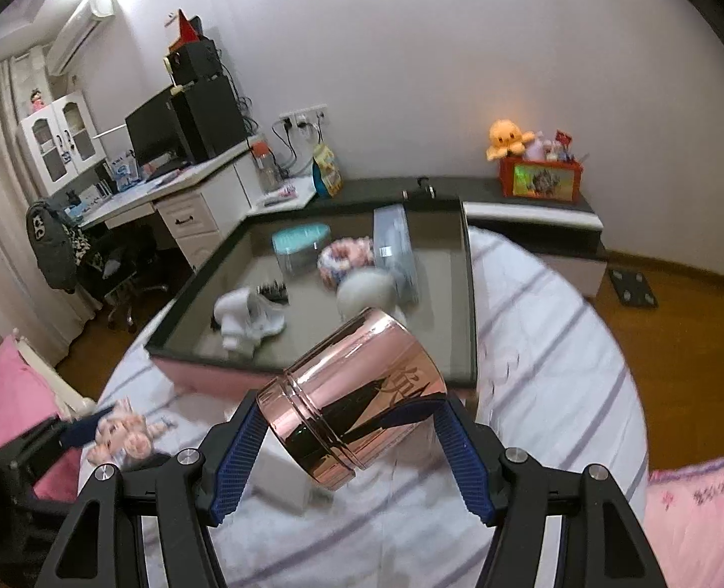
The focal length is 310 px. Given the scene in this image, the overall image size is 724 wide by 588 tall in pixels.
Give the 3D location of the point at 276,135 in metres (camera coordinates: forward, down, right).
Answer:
(1.349, -0.792, -0.414)

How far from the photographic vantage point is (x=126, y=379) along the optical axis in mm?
277

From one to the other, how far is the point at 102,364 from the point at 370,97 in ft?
6.911

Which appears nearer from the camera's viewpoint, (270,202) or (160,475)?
(160,475)

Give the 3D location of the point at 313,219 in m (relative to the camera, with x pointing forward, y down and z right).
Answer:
(0.379, -0.095, -0.061)

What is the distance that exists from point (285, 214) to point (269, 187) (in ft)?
3.840

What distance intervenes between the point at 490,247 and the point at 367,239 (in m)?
0.142

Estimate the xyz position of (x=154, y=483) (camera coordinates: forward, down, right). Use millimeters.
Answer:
(57, 50, -55)

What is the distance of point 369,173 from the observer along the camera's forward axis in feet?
4.581

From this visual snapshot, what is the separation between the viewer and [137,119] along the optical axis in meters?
1.206

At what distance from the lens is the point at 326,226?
362 mm

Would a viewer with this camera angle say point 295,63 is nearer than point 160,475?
No

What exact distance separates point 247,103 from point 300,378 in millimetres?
1615

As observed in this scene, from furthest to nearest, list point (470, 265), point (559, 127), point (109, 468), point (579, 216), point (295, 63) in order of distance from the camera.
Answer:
point (295, 63)
point (559, 127)
point (579, 216)
point (470, 265)
point (109, 468)

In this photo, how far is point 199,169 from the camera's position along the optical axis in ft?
3.456

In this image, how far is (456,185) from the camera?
3.959 ft

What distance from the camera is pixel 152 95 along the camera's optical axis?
1252 mm

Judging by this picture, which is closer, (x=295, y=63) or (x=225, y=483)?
(x=225, y=483)

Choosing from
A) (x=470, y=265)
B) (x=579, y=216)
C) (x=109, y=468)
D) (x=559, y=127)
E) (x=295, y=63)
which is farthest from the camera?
(x=295, y=63)

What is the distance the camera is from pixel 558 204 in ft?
3.254

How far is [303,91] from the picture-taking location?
1180 millimetres

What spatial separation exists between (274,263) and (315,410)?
327mm

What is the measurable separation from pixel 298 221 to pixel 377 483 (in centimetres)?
31.6
